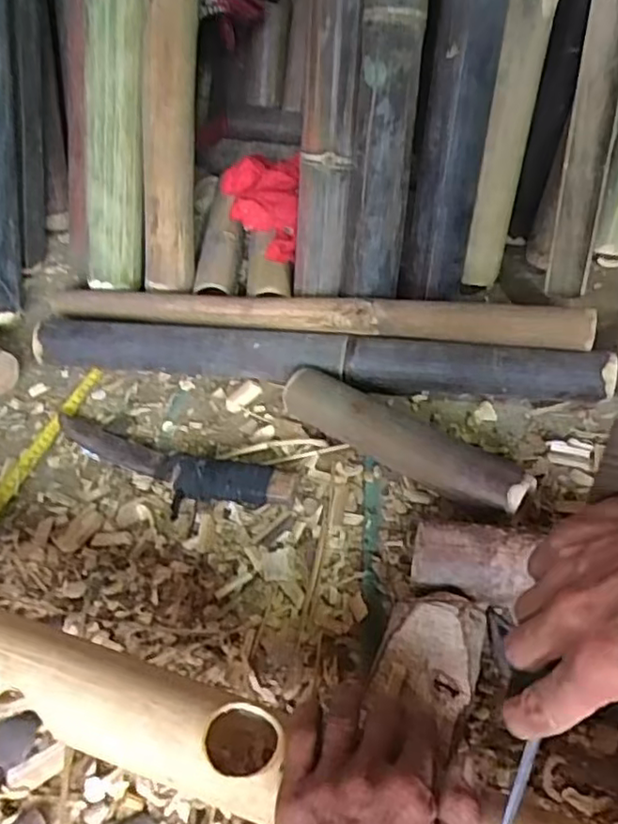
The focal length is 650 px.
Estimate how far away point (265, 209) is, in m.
0.833
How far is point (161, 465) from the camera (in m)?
0.659
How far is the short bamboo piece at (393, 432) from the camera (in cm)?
65.0
